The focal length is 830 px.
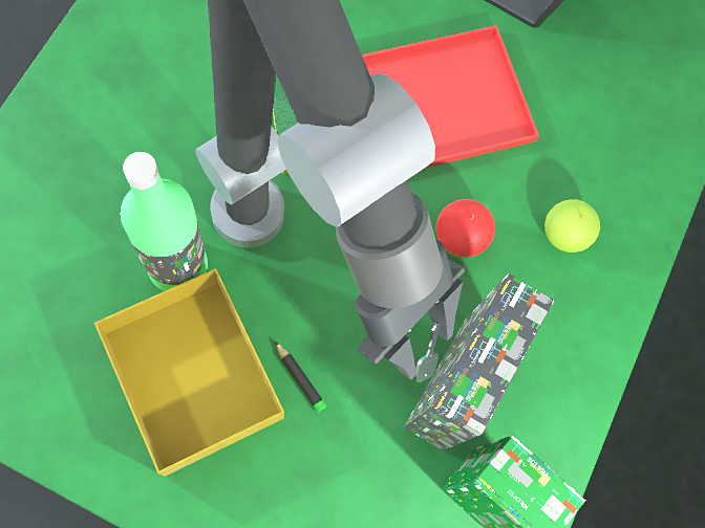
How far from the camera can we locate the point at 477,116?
112.5 cm

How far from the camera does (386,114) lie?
51.4cm

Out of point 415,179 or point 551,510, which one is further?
point 415,179

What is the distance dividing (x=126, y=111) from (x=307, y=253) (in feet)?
1.021

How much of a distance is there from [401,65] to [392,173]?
2.148ft

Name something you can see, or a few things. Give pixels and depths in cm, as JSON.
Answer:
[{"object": "key", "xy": [429, 359], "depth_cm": 73.5}, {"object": "marker", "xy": [301, 378], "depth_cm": 98.7}, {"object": "box", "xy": [479, 365], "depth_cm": 81.9}]

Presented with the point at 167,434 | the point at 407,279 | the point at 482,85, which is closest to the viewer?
the point at 407,279

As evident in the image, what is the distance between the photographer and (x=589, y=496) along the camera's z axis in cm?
154.2

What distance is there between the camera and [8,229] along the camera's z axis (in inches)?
40.33

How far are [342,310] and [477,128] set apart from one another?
1.029 feet

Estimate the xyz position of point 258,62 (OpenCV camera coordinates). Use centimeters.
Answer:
(-7.2, -15.5, 62.9)

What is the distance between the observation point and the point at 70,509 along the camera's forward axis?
1510 mm

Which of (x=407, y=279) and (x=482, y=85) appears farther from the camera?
(x=482, y=85)

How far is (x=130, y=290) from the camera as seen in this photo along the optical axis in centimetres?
101.5

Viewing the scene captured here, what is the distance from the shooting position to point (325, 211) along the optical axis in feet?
1.773

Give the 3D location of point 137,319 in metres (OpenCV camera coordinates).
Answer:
(-0.263, 0.067, 1.000)

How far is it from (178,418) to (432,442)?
30.1cm

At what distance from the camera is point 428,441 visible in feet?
3.238
